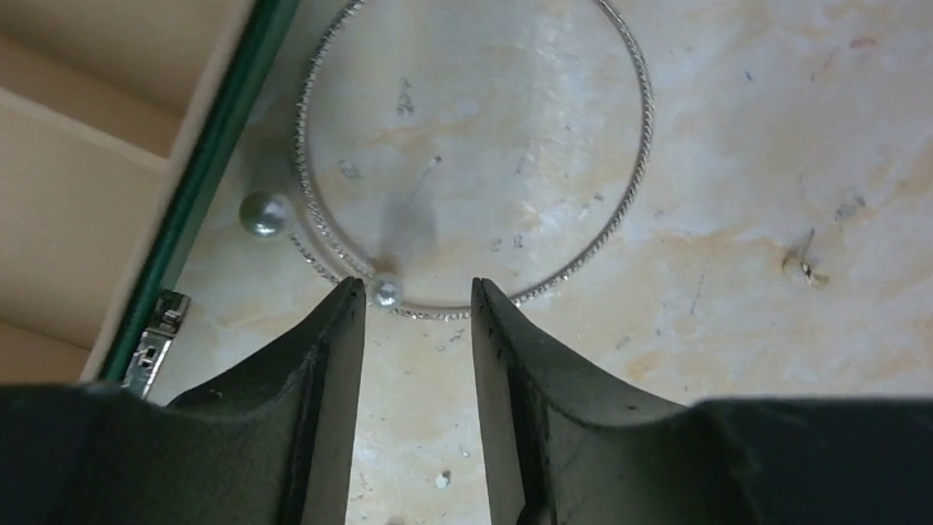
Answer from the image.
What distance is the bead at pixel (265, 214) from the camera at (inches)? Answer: 6.2 inches.
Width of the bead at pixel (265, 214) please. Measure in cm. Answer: 1.5 centimeters.
